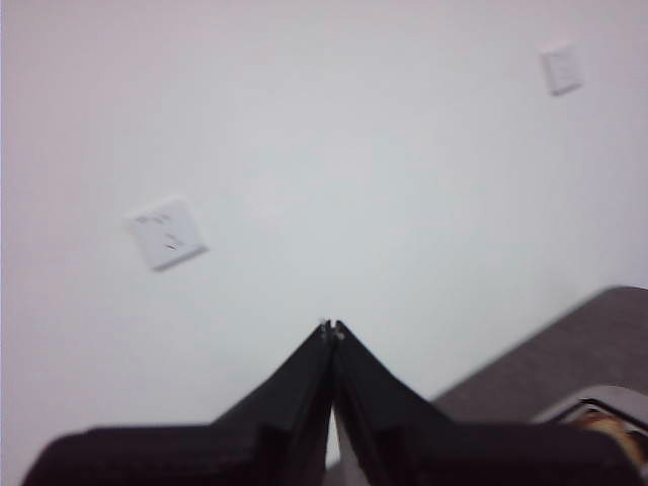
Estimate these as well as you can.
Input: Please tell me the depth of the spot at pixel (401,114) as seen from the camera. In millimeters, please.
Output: 822 mm, roughly.
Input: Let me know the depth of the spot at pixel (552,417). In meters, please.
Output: Close to 0.562 m.
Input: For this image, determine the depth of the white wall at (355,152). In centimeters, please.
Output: Looks like 80.3 cm.
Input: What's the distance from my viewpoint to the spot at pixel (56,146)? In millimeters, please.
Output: 648 mm.
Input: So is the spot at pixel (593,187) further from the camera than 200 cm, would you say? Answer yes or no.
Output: No
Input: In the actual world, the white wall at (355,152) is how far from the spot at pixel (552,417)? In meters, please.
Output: ~0.497 m
